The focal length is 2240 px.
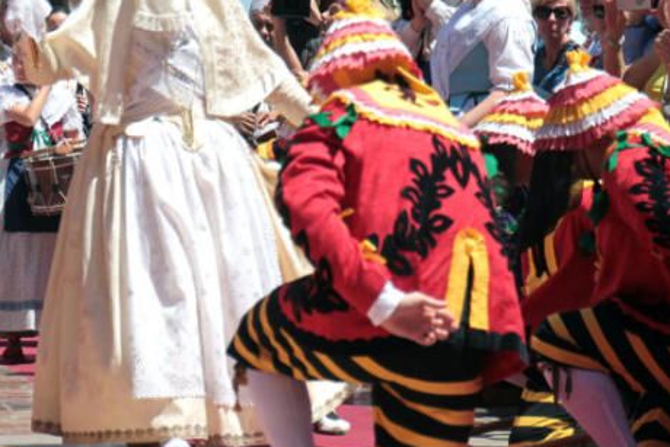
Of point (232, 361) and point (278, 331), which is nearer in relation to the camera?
point (278, 331)

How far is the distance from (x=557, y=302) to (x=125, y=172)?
6.04 ft

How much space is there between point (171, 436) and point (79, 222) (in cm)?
97

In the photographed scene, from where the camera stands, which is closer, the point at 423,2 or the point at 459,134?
the point at 459,134

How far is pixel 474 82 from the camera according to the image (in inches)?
376

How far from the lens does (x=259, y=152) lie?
11.6 m

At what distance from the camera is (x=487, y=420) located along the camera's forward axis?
1003cm

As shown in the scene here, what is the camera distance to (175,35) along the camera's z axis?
29.0 ft

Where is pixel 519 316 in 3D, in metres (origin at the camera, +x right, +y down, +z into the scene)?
(0.50, 0.25, 6.13)

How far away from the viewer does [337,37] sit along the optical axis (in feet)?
20.9

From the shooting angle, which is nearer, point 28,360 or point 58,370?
point 58,370

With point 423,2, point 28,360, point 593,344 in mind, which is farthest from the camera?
point 28,360

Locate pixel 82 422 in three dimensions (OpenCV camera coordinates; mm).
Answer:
(-964, 761, 8540)

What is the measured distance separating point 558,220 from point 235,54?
1481 millimetres

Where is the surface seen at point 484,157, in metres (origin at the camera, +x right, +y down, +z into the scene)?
(0.44, -0.19, 6.60)

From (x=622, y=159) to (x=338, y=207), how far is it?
1.60 meters

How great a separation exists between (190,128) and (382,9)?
2.41 meters

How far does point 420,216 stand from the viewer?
602cm

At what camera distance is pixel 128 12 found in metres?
8.86

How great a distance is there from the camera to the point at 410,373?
6019mm

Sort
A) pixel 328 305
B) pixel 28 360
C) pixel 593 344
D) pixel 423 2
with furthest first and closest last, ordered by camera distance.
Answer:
pixel 28 360
pixel 423 2
pixel 593 344
pixel 328 305

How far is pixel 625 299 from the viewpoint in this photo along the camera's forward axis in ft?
24.7

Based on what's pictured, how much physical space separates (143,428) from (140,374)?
0.67ft
